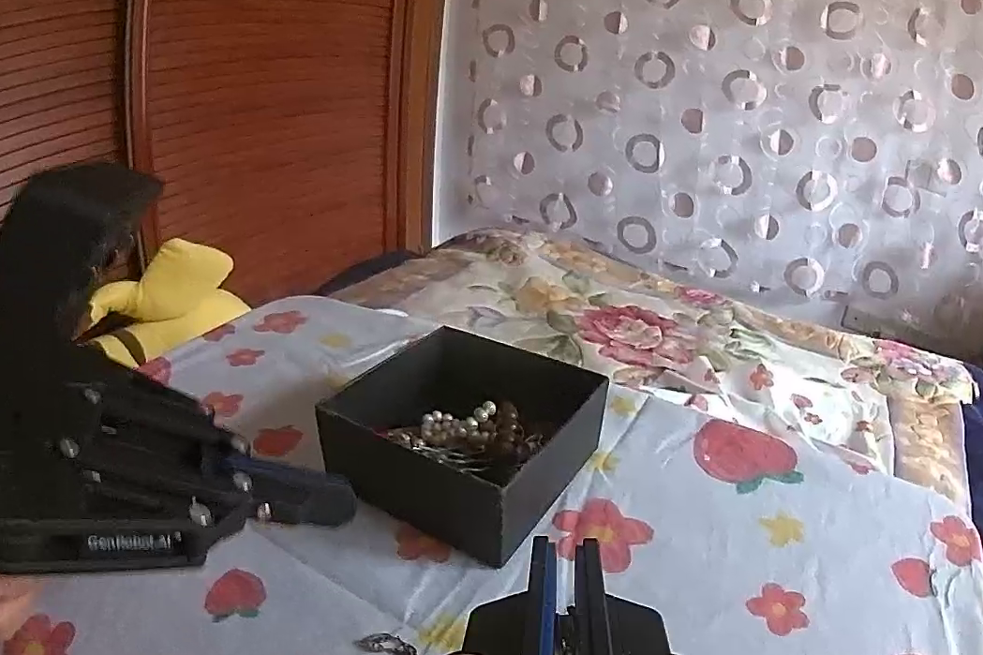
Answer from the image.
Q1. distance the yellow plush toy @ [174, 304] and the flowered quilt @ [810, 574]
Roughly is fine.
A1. About 32 inches apart.

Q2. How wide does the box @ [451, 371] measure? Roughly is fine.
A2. About 6 inches, judging by the image.

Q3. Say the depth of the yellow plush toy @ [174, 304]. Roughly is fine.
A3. Somewhere near 26 inches.

